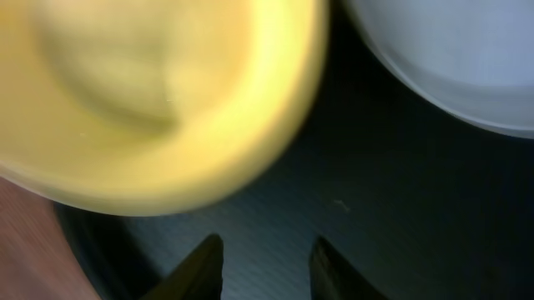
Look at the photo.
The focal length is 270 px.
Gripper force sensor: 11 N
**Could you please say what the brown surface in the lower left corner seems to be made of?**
It looks like wood

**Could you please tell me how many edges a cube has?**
A cube has twelve edges.

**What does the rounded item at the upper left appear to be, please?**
A yellow bowl or dish

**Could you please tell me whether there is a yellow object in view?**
Yes, there is a yellow object in view.

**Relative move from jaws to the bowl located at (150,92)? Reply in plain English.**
Head 5.8 centimetres to the left, 4.1 centimetres up and 6.3 centimetres forward.

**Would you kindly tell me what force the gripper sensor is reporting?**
11 N

